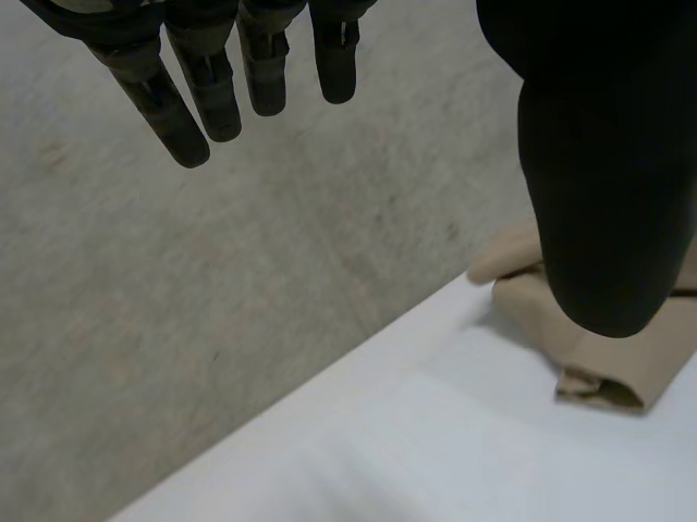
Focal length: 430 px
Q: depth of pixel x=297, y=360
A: 614 millimeters or so.
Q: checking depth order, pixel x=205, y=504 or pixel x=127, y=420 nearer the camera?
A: Pixel x=205, y=504, it seems.
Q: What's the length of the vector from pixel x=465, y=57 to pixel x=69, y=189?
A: 648 millimeters or so.
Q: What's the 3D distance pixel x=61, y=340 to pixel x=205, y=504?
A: Somewhere around 253 millimeters.
